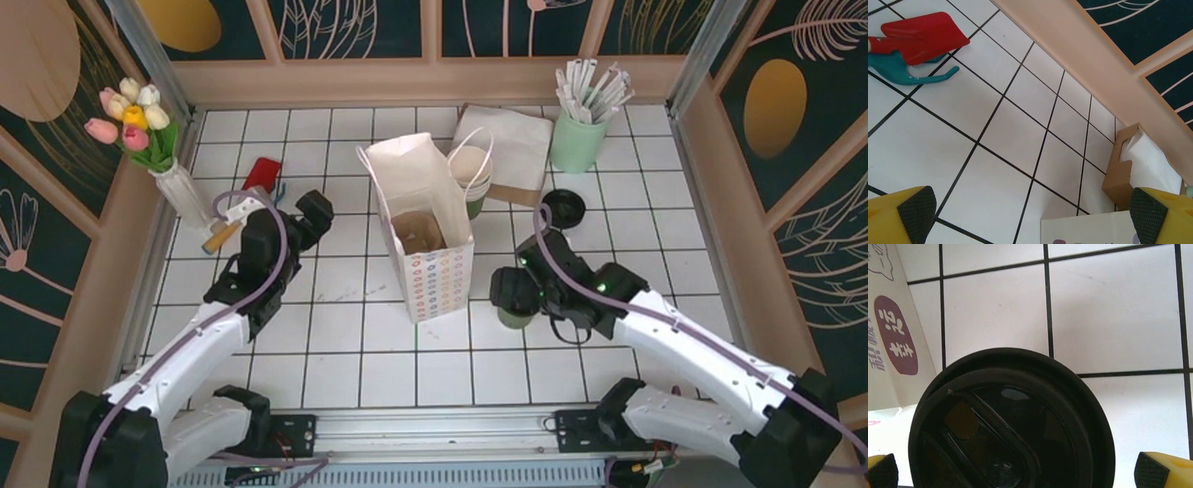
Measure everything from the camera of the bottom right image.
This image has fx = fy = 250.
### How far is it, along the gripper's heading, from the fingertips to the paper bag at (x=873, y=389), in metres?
0.068 metres

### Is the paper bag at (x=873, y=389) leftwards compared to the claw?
yes

